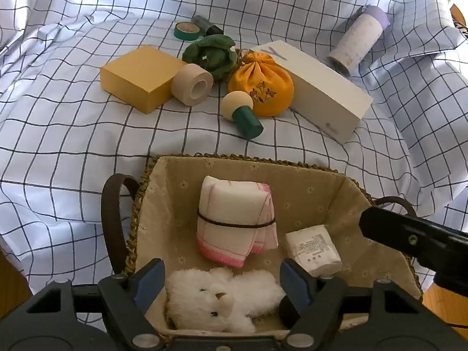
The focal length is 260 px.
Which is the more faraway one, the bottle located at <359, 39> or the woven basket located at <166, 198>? The bottle.
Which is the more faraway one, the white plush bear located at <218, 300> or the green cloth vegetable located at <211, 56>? The green cloth vegetable.
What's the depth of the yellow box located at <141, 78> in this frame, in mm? About 260 mm.
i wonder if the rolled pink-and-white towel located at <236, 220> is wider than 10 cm No.
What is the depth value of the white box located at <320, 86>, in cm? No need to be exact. About 30 cm.
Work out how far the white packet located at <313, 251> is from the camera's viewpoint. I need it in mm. About 258 mm.
